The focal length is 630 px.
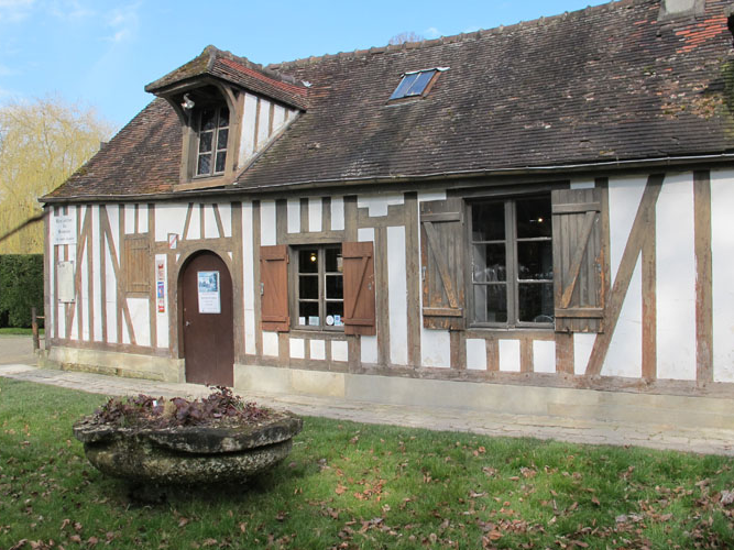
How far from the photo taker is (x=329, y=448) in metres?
5.57

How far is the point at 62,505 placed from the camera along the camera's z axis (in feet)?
14.6

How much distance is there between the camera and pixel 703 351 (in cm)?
636

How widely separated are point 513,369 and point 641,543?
11.8 ft

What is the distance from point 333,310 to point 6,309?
15.2 m

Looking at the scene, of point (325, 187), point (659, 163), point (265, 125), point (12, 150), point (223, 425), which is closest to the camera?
point (223, 425)

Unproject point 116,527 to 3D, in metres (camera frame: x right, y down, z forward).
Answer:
(-1.61, 1.62, 4.06)

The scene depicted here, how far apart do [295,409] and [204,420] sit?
11.6 ft

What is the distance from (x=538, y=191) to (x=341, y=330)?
3.16 meters

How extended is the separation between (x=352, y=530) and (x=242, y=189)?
5.85 m

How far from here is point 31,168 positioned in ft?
66.7

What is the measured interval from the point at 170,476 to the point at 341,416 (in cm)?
345

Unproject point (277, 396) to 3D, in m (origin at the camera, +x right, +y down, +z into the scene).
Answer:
(-1.22, 1.67, 8.66)

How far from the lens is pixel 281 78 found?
10481 millimetres

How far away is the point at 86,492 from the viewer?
466cm

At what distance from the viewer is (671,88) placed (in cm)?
724

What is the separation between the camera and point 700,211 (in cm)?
637

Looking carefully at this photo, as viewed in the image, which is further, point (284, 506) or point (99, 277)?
point (99, 277)

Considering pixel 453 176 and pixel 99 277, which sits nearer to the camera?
pixel 453 176

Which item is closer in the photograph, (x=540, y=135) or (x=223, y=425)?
(x=223, y=425)

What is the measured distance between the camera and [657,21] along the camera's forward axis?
8.50 metres

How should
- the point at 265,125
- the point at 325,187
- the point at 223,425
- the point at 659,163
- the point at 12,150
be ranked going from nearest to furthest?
the point at 223,425, the point at 659,163, the point at 325,187, the point at 265,125, the point at 12,150

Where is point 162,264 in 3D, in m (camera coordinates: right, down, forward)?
(-3.25, -0.17, 10.05)
